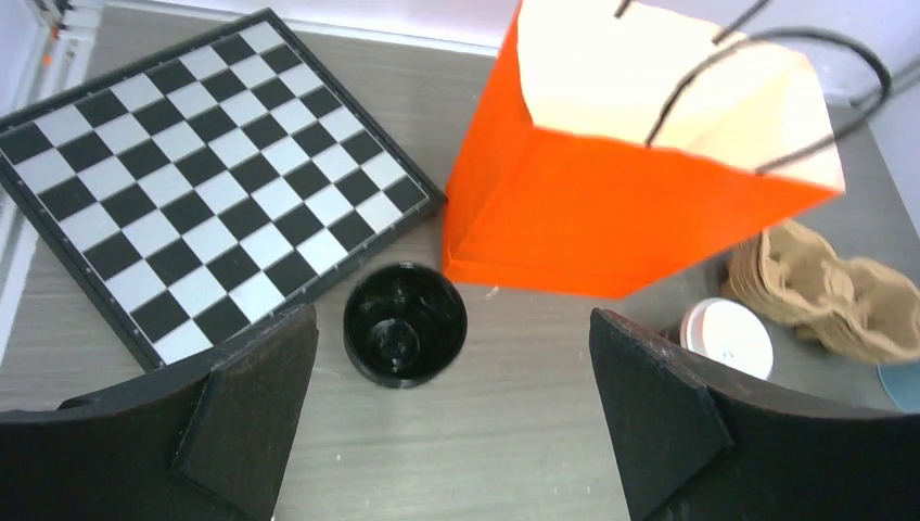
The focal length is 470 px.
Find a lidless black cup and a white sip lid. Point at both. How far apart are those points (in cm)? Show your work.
Lidless black cup: at (404, 308), depth ≈ 40.9 cm
White sip lid: at (723, 331), depth ≈ 42.7 cm
Offset across the image ≈ 29.1 cm
Depth offset = 42.7 - 40.9 = 1.8 cm
Total distance = sqrt(offset across the image^2 + depth offset^2) = sqrt(29.1^2 + 1.8^2) = 29.2 cm
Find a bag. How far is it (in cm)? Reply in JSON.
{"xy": [627, 168], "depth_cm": 28.8}
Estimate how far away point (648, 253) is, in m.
0.41
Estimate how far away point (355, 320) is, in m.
0.36
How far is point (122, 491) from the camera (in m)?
0.06
